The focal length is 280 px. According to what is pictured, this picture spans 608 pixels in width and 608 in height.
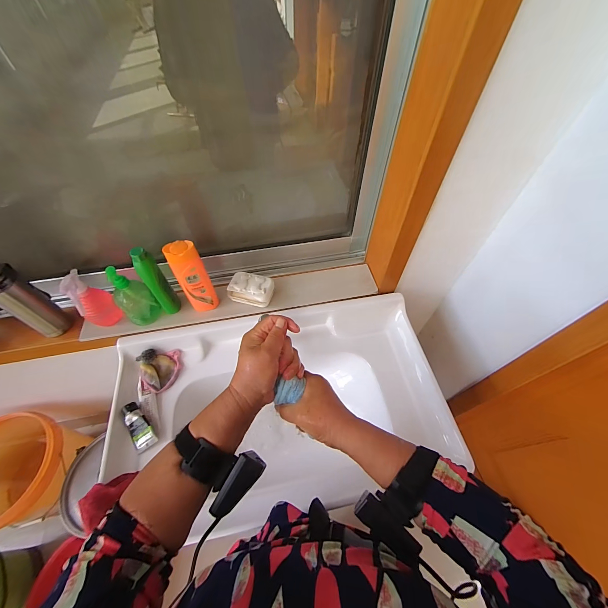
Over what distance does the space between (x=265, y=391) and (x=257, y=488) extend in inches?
18.99

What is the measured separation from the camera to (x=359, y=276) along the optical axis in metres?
0.83

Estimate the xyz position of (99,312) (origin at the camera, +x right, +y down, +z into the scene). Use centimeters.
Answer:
(-52.0, 2.2, 71.0)

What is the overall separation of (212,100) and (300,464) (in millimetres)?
1403

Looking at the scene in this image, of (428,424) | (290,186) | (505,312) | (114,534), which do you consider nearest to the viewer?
(114,534)

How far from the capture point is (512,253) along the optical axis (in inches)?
27.20

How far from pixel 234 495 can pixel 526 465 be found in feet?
3.44

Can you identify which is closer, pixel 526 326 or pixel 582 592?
pixel 582 592

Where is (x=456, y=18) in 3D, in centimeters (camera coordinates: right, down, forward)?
(20.2, -37.8, 37.0)

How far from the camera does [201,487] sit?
31.0cm

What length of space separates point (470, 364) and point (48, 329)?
1.21 meters

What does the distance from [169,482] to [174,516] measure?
0.105 ft

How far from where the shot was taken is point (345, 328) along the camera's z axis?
0.82 m

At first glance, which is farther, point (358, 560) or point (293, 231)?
point (293, 231)

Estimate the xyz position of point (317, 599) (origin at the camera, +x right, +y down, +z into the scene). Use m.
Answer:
(0.011, 0.228, 0.215)

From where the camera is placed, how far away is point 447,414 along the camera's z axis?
0.66 meters

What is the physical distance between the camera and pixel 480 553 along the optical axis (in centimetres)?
24.8

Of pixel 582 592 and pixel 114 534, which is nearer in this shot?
pixel 582 592

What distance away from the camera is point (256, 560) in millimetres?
241

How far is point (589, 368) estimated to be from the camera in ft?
2.11

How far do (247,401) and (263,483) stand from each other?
18.91 inches

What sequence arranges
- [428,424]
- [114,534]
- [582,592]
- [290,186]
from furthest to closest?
1. [290,186]
2. [428,424]
3. [114,534]
4. [582,592]

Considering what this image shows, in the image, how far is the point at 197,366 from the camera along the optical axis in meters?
0.77
